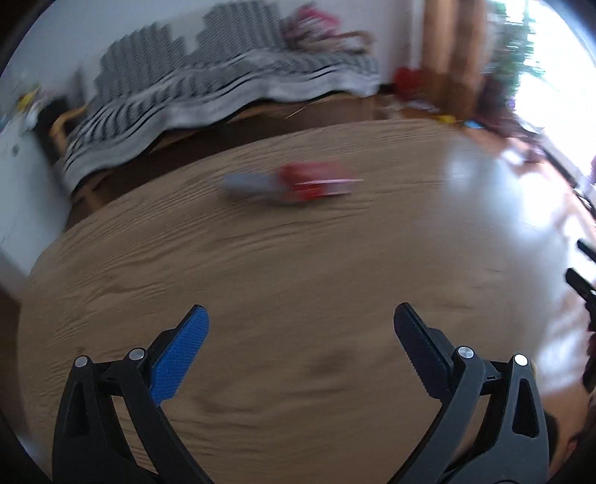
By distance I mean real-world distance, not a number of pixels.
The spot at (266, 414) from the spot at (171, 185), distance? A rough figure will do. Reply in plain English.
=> The distance separating the spot at (266, 414) and the spot at (171, 185) is roughly 35 centimeters.
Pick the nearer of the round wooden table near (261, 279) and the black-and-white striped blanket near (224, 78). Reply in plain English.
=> Looking at the round wooden table near (261, 279) and the black-and-white striped blanket near (224, 78), the camera sits closer to the round wooden table.
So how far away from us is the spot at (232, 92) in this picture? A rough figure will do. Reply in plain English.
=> The range from the camera to the spot at (232, 92) is 76 centimeters.
